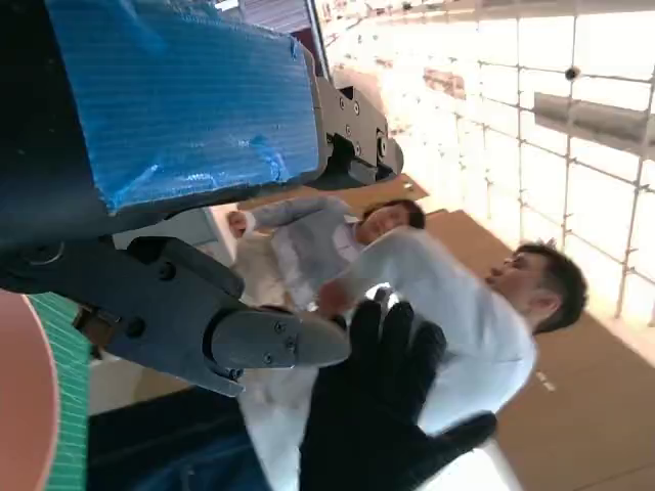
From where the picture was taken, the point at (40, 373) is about 0.274m away.
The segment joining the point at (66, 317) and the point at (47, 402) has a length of 0.219m.
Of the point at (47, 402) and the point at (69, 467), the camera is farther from the point at (69, 467).
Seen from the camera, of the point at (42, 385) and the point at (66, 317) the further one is the point at (66, 317).
